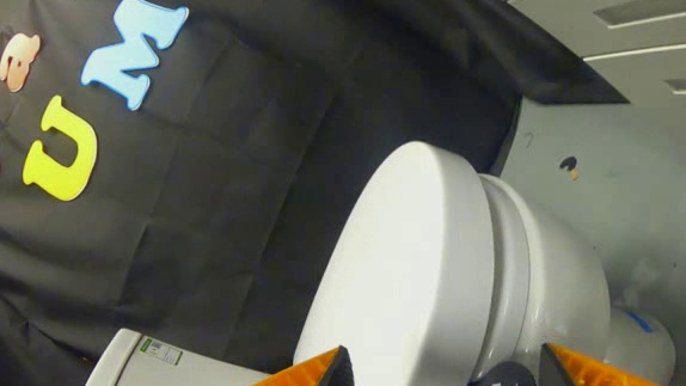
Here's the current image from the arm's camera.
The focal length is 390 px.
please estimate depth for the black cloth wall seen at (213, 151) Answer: It's roughly 116 cm from the lens.
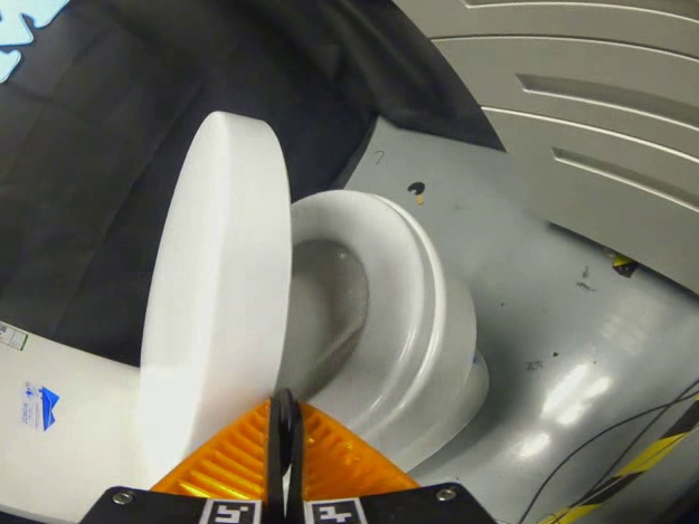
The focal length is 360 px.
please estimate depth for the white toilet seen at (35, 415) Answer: It's roughly 28 cm from the lens.
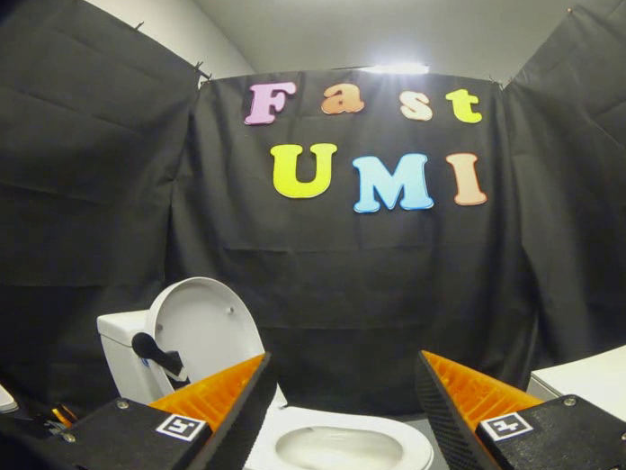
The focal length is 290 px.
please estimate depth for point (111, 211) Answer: It's roughly 109 cm from the lens.
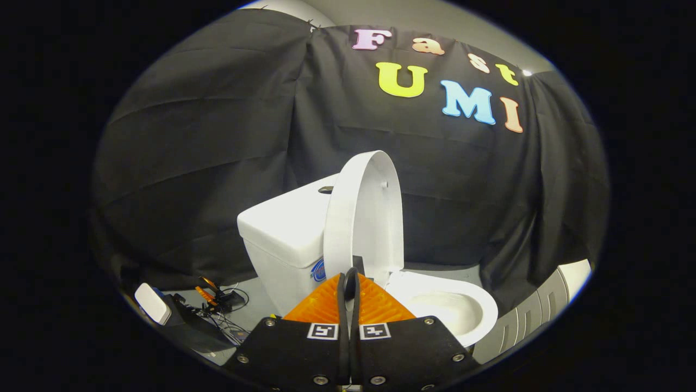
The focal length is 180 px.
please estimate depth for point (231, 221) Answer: It's roughly 81 cm from the lens.
